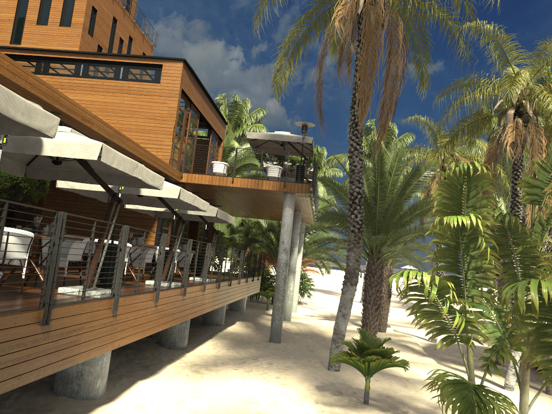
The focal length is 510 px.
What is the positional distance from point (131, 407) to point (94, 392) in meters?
0.81

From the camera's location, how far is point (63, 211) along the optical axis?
16.8 meters

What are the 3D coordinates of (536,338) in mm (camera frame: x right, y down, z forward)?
(2077, 1048, 4101)

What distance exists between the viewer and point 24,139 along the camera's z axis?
6.06m

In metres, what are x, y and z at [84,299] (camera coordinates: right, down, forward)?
(-2.40, 1.15, 6.46)

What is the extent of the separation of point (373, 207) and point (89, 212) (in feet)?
30.2

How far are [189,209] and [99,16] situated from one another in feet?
68.7

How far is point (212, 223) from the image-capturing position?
24022 millimetres

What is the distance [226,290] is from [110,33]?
21.0 metres

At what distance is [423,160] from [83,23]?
18556mm

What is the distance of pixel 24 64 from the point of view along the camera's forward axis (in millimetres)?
17752

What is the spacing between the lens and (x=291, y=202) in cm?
1685

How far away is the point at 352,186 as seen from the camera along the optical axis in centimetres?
1305

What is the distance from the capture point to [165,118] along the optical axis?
16.9m

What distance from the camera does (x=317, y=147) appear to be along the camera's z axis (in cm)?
5631

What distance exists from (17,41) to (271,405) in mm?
25370

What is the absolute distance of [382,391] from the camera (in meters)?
11.3

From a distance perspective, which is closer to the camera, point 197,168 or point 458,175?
point 458,175

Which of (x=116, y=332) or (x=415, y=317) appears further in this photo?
(x=116, y=332)

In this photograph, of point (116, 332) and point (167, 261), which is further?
point (167, 261)

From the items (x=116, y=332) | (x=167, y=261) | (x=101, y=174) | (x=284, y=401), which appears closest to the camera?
(x=116, y=332)

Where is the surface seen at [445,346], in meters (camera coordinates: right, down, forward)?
(2.18, 1.80, 6.61)

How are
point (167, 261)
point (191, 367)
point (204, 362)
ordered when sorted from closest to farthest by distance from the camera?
point (167, 261)
point (191, 367)
point (204, 362)
